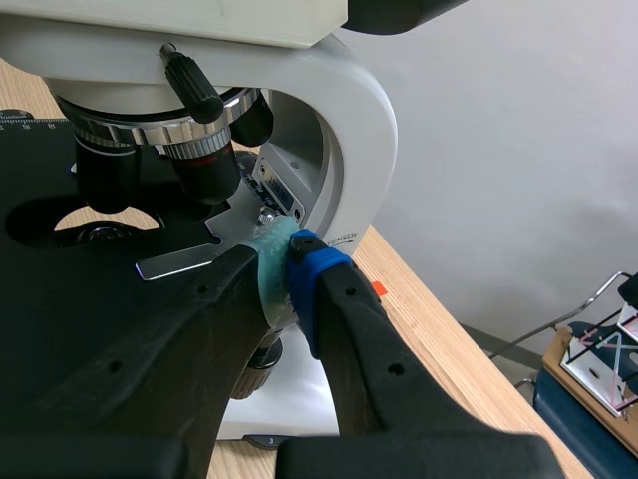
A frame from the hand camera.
Q1. What's the camera's distance to the point at (375,177), in metres? Just the number.
A1. 0.20

Q2. How far off is the point at (335,132) from whoever took this picture, in metres? Just the number.
A2. 0.16

Q3. what is distance between the point at (537,262) and the point at (375,177)
I need it in metres. Just the number.
A3. 1.30

Q4. What distance separates the point at (409,109) from the point at (100,115), in metres? Just the number.
A4. 0.96

Q5. Which one is closer up, the point at (249,75) or the point at (520,133)?
A5. point at (249,75)

